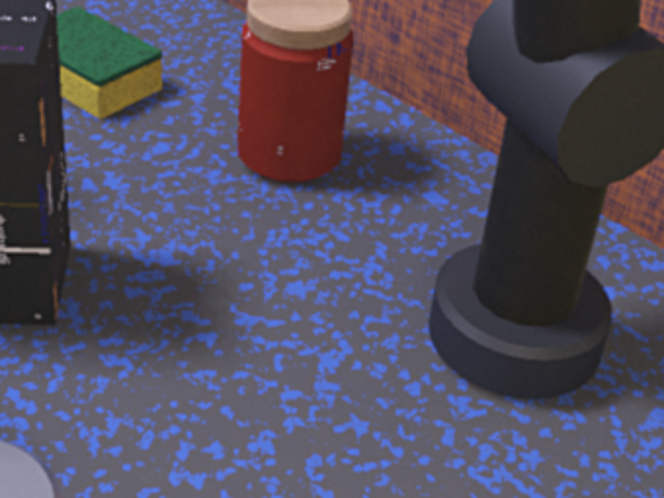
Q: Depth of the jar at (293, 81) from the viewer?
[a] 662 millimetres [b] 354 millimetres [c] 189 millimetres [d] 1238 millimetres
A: [a] 662 millimetres
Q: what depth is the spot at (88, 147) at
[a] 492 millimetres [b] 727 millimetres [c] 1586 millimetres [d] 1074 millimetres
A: [b] 727 millimetres
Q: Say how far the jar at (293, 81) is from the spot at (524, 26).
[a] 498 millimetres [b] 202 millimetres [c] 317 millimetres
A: [b] 202 millimetres
